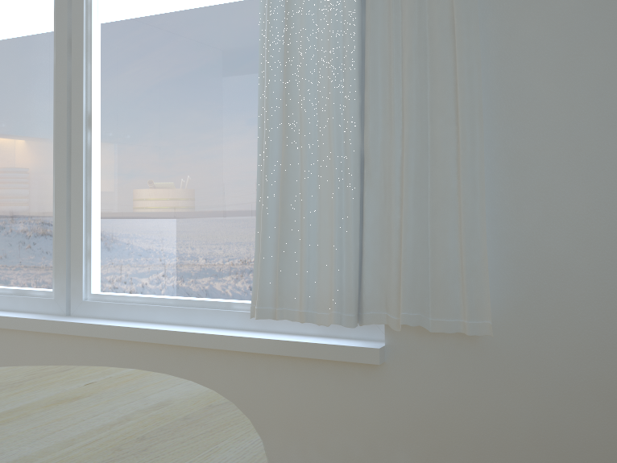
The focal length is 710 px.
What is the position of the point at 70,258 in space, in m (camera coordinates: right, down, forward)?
(-0.97, 0.11, 2.90)

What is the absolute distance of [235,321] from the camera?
8.32ft

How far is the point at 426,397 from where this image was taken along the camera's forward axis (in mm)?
2180

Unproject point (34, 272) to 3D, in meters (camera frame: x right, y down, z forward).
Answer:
(-1.15, 0.17, 3.00)

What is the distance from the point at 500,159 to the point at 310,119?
0.58 m

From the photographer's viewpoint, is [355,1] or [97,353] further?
[97,353]

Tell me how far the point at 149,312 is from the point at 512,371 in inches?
52.7

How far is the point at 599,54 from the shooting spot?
1923 millimetres

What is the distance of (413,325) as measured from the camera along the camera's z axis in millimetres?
2052

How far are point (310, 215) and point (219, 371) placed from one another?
687 millimetres

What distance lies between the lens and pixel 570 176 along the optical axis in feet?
6.47

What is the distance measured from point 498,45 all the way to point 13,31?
2.11 metres

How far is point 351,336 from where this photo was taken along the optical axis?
234cm

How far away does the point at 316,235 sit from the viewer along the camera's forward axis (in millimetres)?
2199

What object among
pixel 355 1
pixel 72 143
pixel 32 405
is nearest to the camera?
pixel 32 405

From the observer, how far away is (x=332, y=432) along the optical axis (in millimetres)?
2320

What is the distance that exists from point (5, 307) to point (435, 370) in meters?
1.88

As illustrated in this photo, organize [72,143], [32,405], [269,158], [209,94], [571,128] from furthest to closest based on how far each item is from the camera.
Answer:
[72,143]
[209,94]
[269,158]
[571,128]
[32,405]

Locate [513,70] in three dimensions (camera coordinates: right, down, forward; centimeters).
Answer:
(59, -46, 202)

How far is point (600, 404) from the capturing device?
1.97 metres

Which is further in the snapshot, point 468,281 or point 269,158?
point 269,158

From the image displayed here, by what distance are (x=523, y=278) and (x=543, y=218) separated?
18 cm
